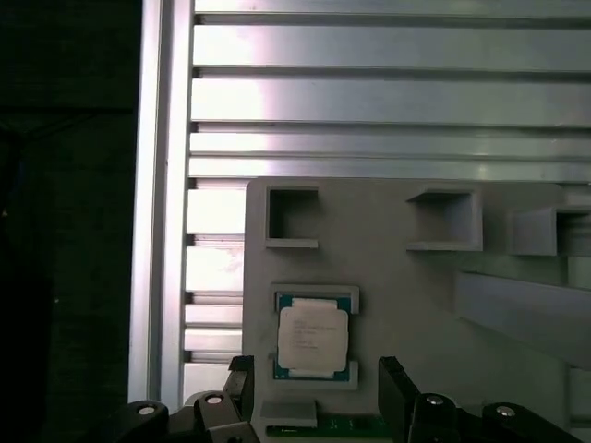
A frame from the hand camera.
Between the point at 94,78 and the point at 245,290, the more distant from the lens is the point at 94,78.
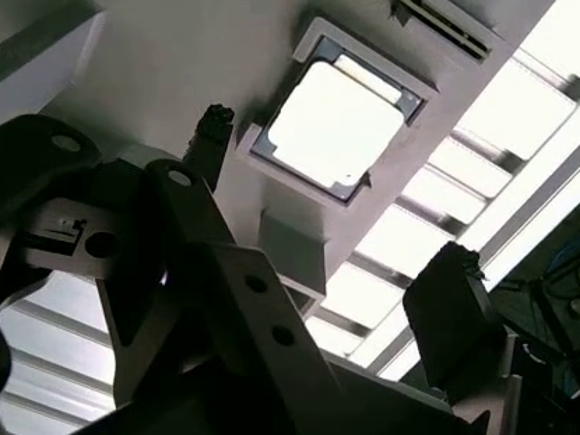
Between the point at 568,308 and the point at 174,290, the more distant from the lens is the point at 568,308.
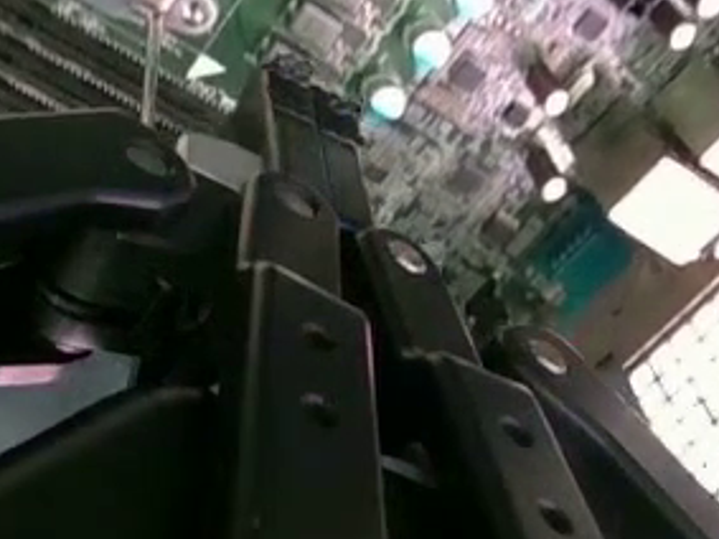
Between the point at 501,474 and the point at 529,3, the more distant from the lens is the point at 529,3.
